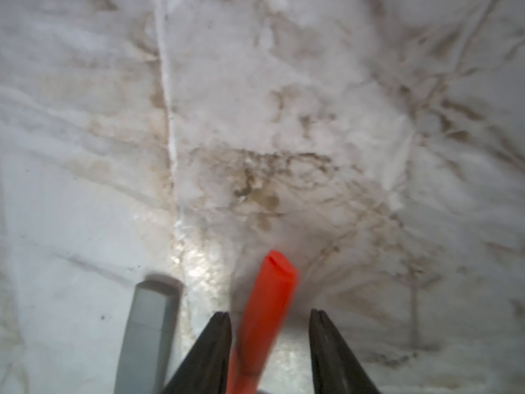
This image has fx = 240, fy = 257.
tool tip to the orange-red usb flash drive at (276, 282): 17 millimetres
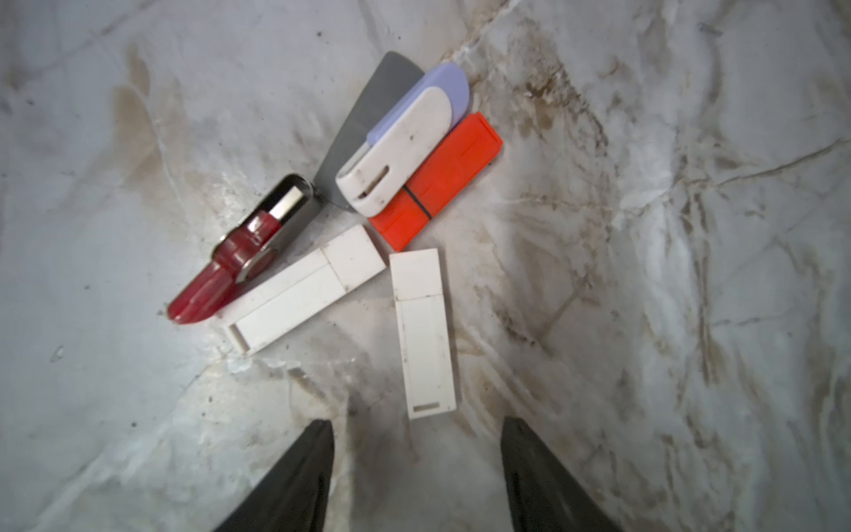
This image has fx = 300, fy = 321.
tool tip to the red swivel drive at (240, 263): 75 millimetres
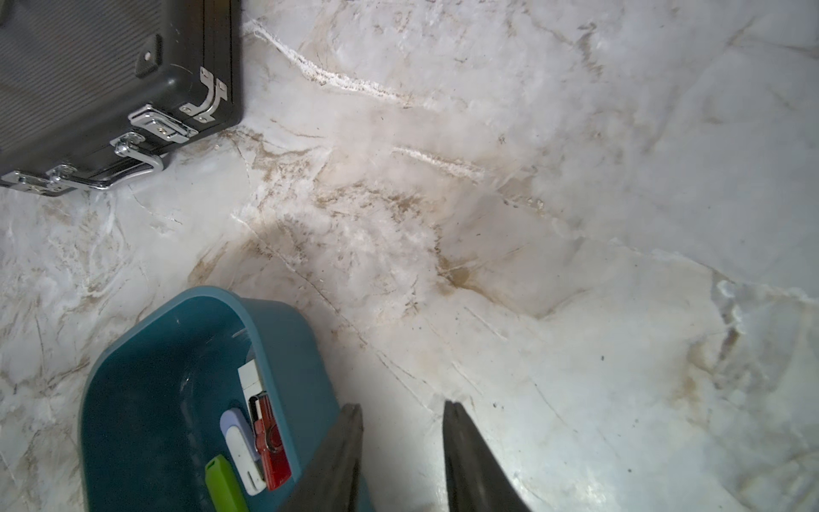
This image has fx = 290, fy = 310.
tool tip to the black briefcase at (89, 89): 345 millimetres
